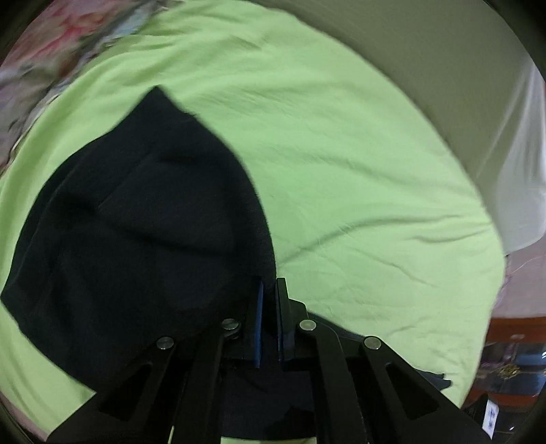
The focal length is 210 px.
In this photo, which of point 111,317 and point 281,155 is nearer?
point 111,317

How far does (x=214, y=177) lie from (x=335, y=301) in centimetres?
17.4

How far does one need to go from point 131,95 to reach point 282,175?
182 mm

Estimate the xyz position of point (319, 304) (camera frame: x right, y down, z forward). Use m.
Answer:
(0.053, 0.080, 0.206)

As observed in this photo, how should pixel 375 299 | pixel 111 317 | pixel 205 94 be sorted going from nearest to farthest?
pixel 111 317, pixel 205 94, pixel 375 299

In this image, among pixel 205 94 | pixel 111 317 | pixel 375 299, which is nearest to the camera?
pixel 111 317

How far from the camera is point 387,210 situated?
22.7 cm

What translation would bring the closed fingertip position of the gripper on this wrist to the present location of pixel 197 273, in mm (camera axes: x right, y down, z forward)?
(-48, -5, 5)

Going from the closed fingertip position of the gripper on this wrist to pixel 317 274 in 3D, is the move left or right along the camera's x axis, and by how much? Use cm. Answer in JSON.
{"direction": "right", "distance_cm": 5.0}

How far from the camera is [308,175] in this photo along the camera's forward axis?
20.2cm

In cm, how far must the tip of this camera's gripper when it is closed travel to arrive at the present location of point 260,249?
2.4

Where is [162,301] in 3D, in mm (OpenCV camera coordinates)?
(-73, 50, 126)

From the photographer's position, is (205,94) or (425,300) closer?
(205,94)

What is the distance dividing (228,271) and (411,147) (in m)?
0.307

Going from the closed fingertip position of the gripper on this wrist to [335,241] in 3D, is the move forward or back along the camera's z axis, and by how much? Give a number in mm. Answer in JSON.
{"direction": "forward", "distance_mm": 81}

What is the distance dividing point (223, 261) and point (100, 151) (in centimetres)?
13.1

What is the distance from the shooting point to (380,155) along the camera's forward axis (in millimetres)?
219

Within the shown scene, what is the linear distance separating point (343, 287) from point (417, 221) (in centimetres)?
15.7

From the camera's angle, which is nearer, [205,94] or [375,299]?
[205,94]

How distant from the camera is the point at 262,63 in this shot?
0.179 meters

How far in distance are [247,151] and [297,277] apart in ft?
0.426

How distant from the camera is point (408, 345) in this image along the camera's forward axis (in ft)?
0.806

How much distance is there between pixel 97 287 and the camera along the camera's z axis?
11.4 cm

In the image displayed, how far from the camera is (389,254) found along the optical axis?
0.768ft

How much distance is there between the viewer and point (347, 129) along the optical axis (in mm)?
206

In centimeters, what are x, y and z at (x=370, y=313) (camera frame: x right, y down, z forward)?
(12.5, 10.5, 22.4)

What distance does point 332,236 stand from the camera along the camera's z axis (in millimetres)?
210
